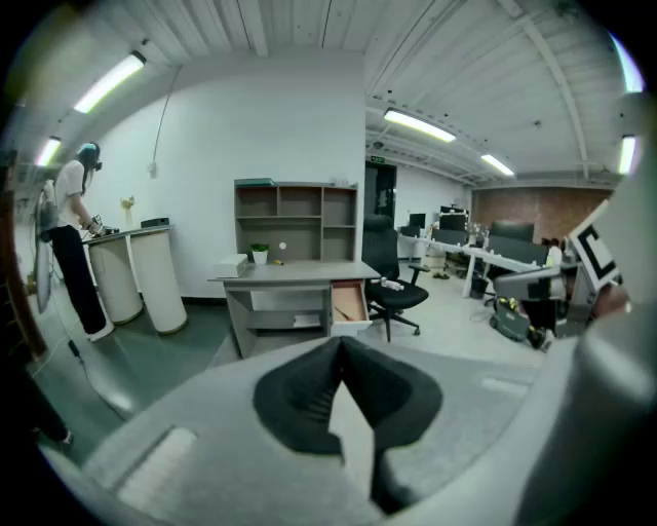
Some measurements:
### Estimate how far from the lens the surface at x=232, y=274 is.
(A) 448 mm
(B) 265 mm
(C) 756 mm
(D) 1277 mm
C

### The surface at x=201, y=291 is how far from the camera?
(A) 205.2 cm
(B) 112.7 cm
B

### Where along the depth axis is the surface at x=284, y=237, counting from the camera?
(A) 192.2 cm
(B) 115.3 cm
B

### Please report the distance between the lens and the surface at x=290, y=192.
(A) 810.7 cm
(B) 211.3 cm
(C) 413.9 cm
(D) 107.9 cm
D

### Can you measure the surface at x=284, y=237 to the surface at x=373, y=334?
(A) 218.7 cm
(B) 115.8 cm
B

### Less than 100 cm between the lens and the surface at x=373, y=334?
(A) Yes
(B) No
B

